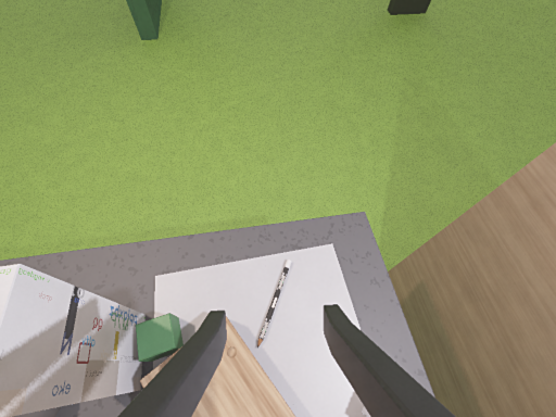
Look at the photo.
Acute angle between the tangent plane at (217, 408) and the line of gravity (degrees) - 90 degrees
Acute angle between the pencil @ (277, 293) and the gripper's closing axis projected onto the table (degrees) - 67 degrees
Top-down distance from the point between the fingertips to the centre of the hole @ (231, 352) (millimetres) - 45 mm
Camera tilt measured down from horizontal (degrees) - 60 degrees
